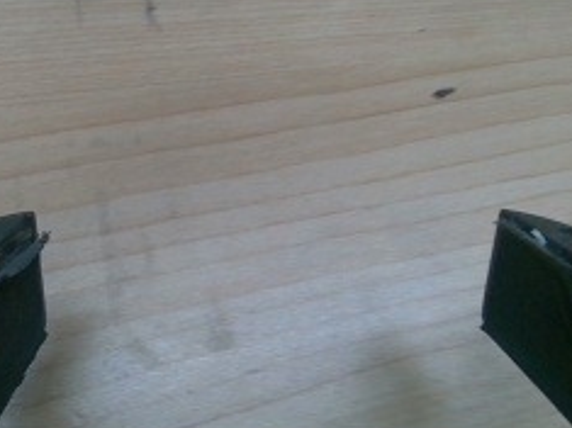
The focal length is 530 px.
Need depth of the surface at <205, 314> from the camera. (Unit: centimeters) 11 centimeters.
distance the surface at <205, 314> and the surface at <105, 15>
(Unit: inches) 4 inches.
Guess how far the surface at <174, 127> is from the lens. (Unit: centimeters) 14 centimeters.
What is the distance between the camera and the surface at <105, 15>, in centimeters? 15 centimeters.
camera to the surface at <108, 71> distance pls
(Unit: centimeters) 14 centimeters.
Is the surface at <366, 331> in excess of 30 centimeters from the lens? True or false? False.
